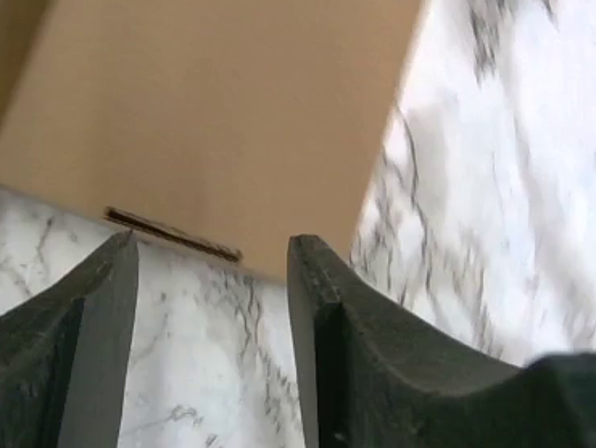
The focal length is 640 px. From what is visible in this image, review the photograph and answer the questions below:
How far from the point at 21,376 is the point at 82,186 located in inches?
5.58

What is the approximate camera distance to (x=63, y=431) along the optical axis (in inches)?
3.30

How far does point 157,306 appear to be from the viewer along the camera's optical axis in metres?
0.247

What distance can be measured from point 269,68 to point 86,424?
15.8 centimetres

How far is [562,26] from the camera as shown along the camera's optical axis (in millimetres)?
322

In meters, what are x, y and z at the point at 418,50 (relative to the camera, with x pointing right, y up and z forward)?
(0.054, 0.079, 0.290)

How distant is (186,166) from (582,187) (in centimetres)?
21.4

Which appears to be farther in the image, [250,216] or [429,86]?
[429,86]

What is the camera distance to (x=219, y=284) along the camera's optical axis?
0.842ft

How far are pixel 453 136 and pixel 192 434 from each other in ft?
0.568

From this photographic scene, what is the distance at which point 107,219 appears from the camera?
0.207m

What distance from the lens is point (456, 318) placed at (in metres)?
0.302

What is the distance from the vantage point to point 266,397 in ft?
0.874

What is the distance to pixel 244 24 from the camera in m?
0.222

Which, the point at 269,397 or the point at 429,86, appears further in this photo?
the point at 429,86

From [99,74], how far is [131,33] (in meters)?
0.018

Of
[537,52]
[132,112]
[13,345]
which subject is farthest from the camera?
[537,52]

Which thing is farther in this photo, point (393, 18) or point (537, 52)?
point (537, 52)

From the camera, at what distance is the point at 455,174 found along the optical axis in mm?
299

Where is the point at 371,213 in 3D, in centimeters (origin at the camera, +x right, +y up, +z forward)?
(3.1, 0.5, 28.3)

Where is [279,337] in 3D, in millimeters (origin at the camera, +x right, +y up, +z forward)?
(-8, -46, 268)

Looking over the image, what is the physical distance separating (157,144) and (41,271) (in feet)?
0.221

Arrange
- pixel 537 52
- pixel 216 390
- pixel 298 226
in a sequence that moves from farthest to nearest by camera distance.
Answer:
pixel 537 52, pixel 216 390, pixel 298 226
